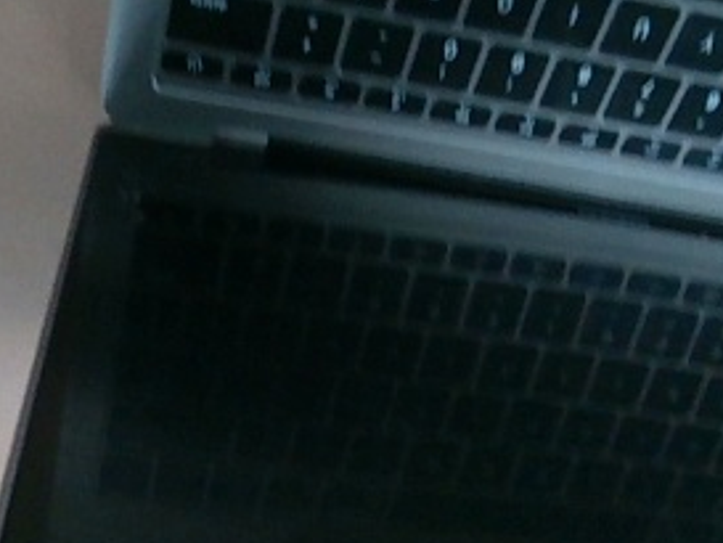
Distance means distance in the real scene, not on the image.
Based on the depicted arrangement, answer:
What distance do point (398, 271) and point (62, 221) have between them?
0.370ft

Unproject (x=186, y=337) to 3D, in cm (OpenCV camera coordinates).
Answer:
(-3.6, 1.4, 20.7)

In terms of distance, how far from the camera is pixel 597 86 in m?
0.297

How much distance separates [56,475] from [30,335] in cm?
17.8

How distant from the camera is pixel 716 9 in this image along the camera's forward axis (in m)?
0.288

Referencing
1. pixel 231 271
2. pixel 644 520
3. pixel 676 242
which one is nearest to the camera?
pixel 644 520

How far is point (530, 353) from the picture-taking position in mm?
237

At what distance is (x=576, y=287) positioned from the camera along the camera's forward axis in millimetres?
274

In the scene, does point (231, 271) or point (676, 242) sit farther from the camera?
point (676, 242)

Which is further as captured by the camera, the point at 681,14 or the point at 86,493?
the point at 681,14

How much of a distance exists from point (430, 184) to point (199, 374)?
0.426 feet

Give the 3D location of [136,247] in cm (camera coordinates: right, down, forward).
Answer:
(-5.2, -0.6, 23.4)

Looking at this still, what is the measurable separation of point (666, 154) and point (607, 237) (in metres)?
0.029

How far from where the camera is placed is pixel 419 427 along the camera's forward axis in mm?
202

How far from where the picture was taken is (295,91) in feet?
0.939

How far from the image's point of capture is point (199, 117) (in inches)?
11.30

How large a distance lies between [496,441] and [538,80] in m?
0.124

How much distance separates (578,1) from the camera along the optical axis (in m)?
0.282

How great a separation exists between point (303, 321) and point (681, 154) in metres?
0.142

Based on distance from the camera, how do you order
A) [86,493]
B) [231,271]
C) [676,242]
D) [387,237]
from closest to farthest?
[86,493]
[231,271]
[387,237]
[676,242]

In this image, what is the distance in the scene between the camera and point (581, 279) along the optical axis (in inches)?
10.93

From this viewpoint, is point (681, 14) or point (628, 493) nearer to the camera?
point (628, 493)

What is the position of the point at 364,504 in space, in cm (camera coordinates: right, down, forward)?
(0.0, 4.0, 17.8)
